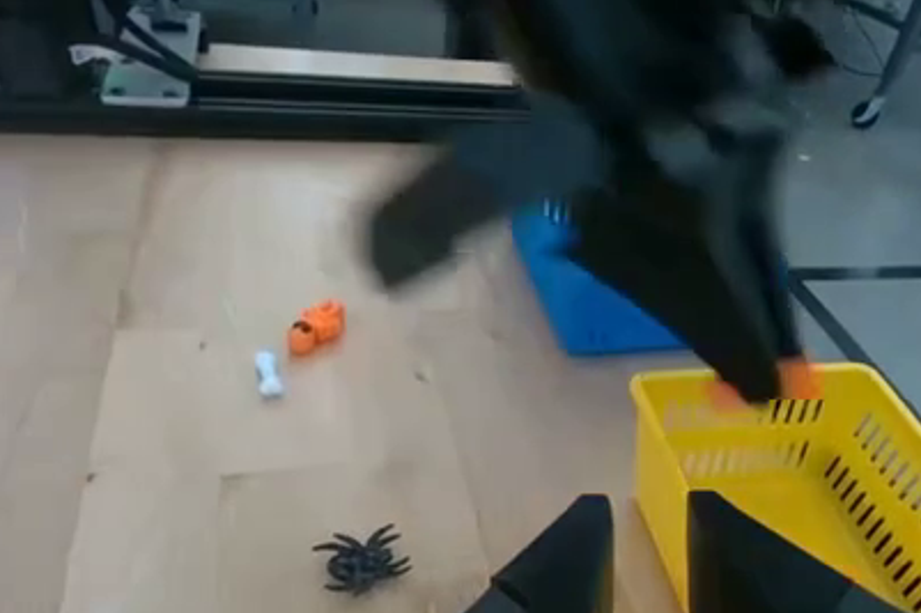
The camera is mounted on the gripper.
<question>What left/right and up/down correction puts the black spider near (361, 563) dead ahead of the jaws? No need to be exact.</question>
<answer>Left: 87mm, down: 98mm.</answer>
<question>Find: distance between gripper tips and the yellow bin near (830, 467). No need to be exact.</question>
<answer>246mm.</answer>
<question>The blue bin near (600, 322) — how far ahead of the fingertips along the approach axis? No need to be exact.</question>
<answer>265mm.</answer>
<question>Would the hand remain short of the black spider near (361, 563) following a 300mm forward move along its axis?</question>
<answer>No.</answer>
